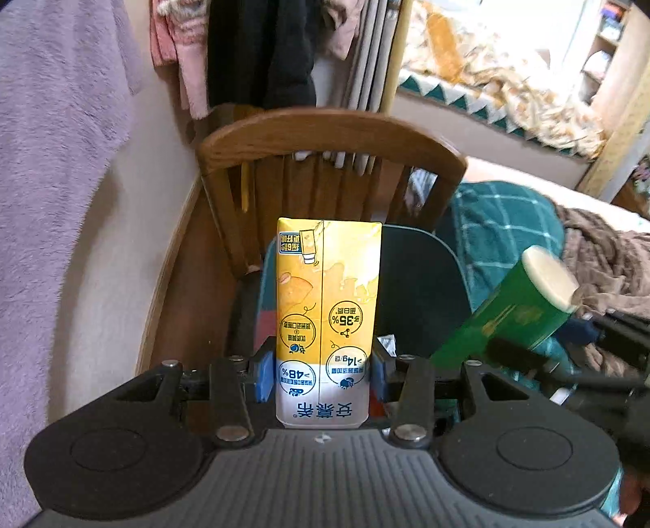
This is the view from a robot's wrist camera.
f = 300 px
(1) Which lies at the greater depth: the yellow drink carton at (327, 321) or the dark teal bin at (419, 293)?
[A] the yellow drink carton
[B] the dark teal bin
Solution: [B]
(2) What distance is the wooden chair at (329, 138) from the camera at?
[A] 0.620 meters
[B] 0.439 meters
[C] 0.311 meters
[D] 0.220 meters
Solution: [B]
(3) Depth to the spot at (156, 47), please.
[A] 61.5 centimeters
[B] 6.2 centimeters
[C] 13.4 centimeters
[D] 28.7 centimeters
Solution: [A]
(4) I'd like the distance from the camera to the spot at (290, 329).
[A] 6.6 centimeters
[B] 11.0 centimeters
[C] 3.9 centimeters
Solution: [B]
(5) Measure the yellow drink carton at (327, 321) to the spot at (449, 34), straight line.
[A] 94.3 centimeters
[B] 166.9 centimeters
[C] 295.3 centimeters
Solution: [B]
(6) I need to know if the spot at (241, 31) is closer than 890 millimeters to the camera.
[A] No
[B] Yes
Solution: [B]
